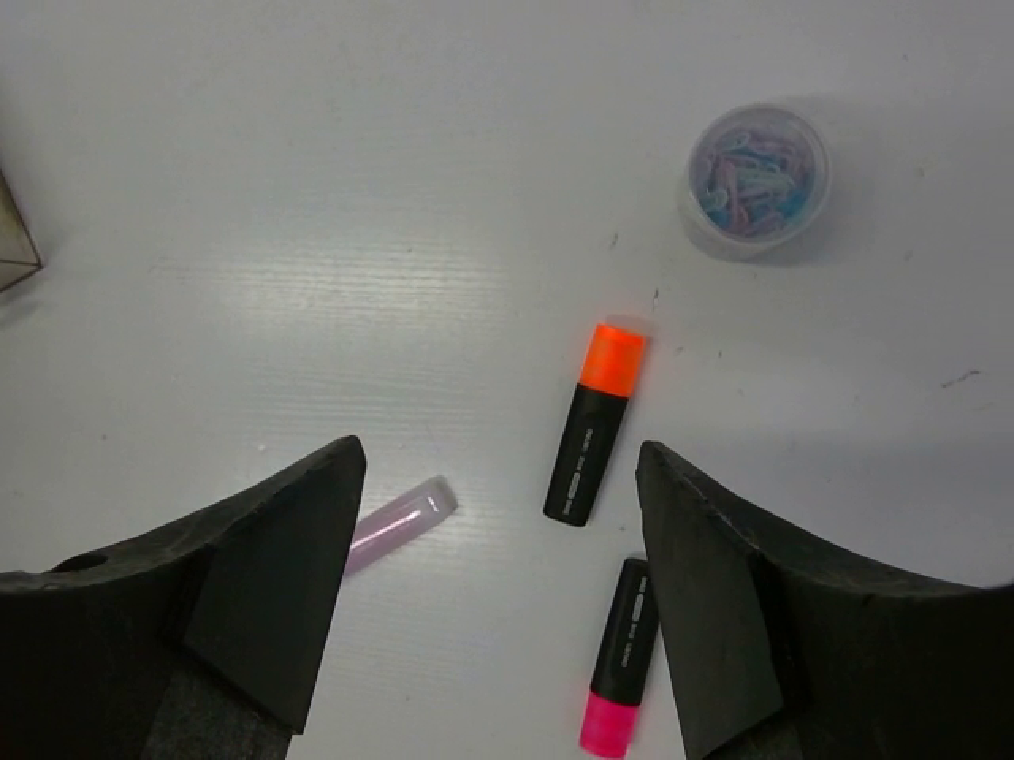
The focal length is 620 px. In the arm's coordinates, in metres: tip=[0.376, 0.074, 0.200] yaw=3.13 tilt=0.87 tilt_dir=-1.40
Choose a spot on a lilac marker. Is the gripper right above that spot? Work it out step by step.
Lilac marker: pixel (400, 524)
Going straight down, the gripper lands at: (582, 407)
Offset right in the image ≈ -0.104 m
Offset up in the image ≈ -0.070 m
Image right, in the arm's axes = (cos(yaw), sin(yaw)) = (cos(3.13), sin(3.13)) = (-1.000, 0.012)
Image up, in the arm's axes = (-sin(yaw), cos(yaw)) = (-0.012, -1.000)
Move = offset right × image right + offset up × image up = -0.104 × (-1.000, 0.012) + (-0.070) × (-0.012, -1.000) = (0.105, 0.069) m
Goal = tip + move = (0.376, 0.074) + (0.105, 0.069) = (0.481, 0.143) m
Length of the move = √(0.105² + 0.069²) = 0.126 m
Lined up (within 0.02 m)? 0.126 ≥ 0.02, so no
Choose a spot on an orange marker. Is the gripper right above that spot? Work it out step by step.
Orange marker: pixel (593, 425)
Going straight down, the gripper lands at: (582, 407)
Offset right in the image ≈ 0.006 m
Offset up in the image ≈ -0.009 m
Image right, in the arm's axes = (cos(yaw), sin(yaw)) = (cos(3.13), sin(3.13)) = (-1.000, 0.012)
Image up, in the arm's axes = (-sin(yaw), cos(yaw)) = (-0.012, -1.000)
Move = offset right × image right + offset up × image up = 0.006 × (-1.000, 0.012) + (-0.009) × (-0.012, -1.000) = (-0.006, 0.009) m
Goal = tip + move = (0.376, 0.074) + (-0.006, 0.009) = (0.370, 0.083) m
Length of the move = √((-0.006)² + 0.009²) = 0.011 m
Lined up (within 0.02 m)? 0.011 < 0.02, so yes
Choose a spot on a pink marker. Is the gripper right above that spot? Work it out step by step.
Pink marker: pixel (618, 678)
Going straight down, the gripper lands at: (582, 407)
Offset right in the image ≈ 0.020 m
Offset up in the image ≈ -0.142 m
Image right, in the arm's axes = (cos(yaw), sin(yaw)) = (cos(3.13), sin(3.13)) = (-1.000, 0.012)
Image up, in the arm's axes = (-sin(yaw), cos(yaw)) = (-0.012, -1.000)
Move = offset right × image right + offset up × image up = 0.020 × (-1.000, 0.012) + (-0.142) × (-0.012, -1.000) = (-0.018, 0.142) m
Goal = tip + move = (0.376, 0.074) + (-0.018, 0.142) = (0.358, 0.216) m
Length of the move = √((-0.018)² + 0.142²) = 0.143 m
Lined up (within 0.02 m)? 0.143 ≥ 0.02, so no
